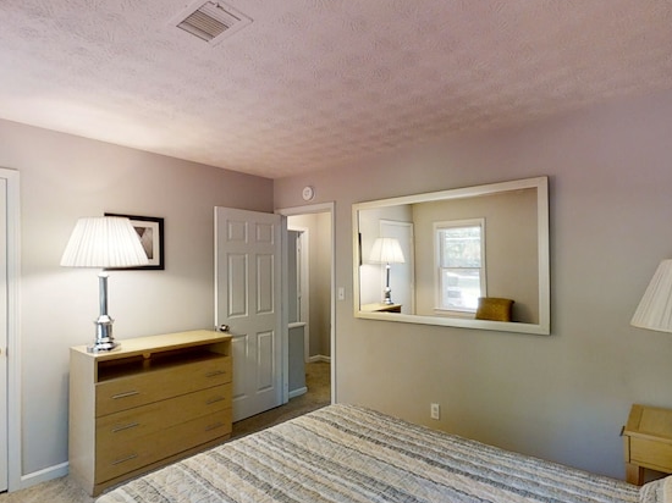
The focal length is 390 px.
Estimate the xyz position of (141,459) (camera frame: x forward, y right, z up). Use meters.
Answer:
(2.52, -1.30, -1.38)

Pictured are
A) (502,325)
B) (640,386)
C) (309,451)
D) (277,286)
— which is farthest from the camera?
(277,286)

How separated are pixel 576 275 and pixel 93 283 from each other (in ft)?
10.6

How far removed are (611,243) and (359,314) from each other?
6.13ft

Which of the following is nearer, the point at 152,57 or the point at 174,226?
the point at 152,57

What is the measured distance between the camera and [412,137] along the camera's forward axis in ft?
9.61

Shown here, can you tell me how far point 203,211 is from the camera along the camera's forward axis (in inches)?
138

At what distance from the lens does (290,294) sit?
13.9ft

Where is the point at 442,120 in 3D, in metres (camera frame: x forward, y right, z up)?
(2.60, 0.69, 0.85)

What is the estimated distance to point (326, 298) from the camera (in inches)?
237

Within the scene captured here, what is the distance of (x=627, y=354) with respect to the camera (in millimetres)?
2275

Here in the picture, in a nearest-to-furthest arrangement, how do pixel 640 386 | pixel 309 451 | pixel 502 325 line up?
pixel 309 451 < pixel 640 386 < pixel 502 325

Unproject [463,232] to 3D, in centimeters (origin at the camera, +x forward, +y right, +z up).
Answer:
(290, 92, 13)

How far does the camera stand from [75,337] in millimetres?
2689

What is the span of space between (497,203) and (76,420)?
3174 millimetres

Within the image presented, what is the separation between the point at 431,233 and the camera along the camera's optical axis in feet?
10.0

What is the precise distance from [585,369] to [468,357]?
707 mm

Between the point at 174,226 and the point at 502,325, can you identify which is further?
the point at 174,226

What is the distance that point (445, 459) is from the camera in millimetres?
1622

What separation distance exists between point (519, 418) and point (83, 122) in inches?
135

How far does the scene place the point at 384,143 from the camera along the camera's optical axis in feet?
10.00

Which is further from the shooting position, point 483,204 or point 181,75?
point 483,204

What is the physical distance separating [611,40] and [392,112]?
3.60ft
